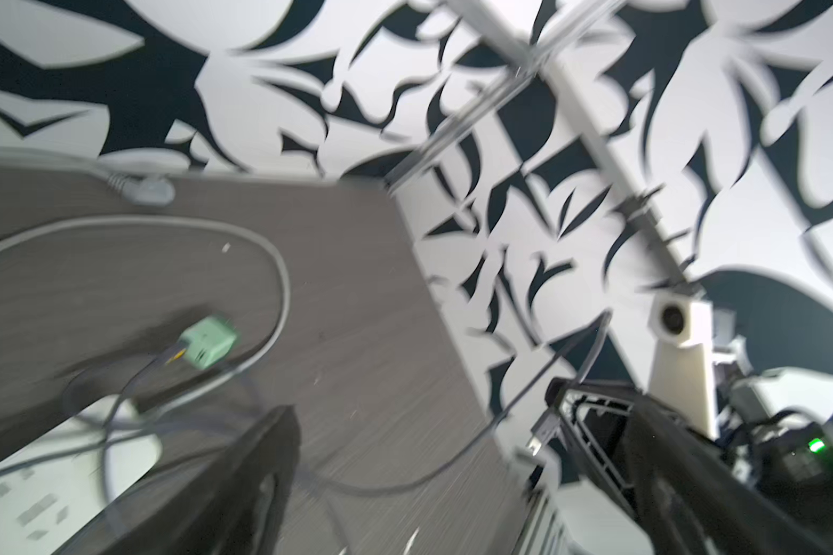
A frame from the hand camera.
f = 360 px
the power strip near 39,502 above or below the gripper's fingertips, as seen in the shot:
Below.
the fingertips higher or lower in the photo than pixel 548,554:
Higher.
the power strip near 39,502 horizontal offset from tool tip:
30.8 centimetres to the left.
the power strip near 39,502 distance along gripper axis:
8.7 centimetres.
